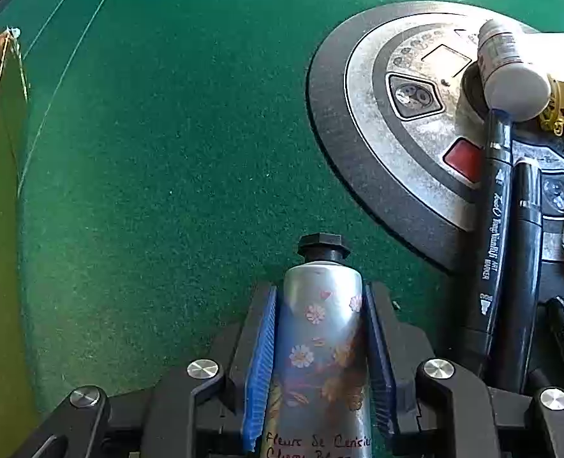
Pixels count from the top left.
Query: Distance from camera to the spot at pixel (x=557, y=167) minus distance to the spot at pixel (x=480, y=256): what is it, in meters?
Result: approx. 0.028 m
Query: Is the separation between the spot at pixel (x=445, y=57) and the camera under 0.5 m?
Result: yes
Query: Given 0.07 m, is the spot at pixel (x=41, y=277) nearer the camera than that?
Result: no
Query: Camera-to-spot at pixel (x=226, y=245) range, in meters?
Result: approx. 0.143 m
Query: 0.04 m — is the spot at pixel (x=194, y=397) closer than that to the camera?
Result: no
